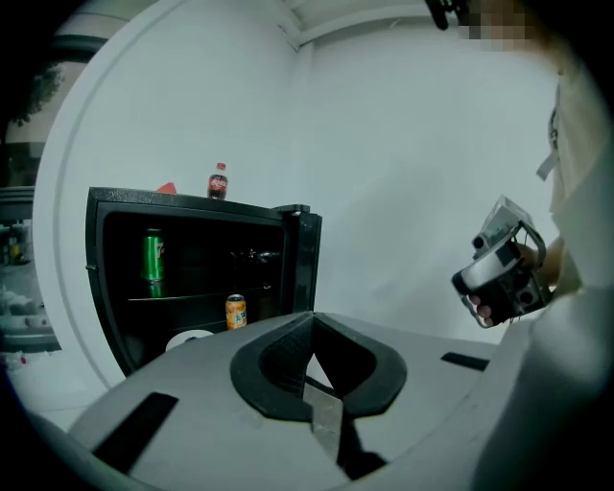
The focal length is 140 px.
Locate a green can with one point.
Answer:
[152, 256]

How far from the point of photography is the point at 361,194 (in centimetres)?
52.9

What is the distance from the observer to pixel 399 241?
463 millimetres

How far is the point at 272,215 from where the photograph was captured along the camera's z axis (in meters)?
0.26

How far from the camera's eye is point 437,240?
392 millimetres

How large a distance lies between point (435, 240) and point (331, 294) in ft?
1.50

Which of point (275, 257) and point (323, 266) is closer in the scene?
point (275, 257)

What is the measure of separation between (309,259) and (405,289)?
1.348ft

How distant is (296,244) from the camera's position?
268 mm

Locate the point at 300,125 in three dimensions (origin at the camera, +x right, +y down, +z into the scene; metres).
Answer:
(-0.048, -0.644, 0.652)

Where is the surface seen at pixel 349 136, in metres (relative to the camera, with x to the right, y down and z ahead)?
(0.174, -0.468, 0.533)

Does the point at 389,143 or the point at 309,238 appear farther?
the point at 389,143

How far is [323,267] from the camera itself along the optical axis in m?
0.63

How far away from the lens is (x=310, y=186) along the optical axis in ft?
2.11

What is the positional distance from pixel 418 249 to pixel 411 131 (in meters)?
0.45

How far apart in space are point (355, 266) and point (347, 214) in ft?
0.68

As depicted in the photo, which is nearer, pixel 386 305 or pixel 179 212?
pixel 179 212

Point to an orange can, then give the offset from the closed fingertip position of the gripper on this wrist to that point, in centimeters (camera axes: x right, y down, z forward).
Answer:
(235,312), offset (-22.0, 14.2, 25.6)

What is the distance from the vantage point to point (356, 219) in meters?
0.54
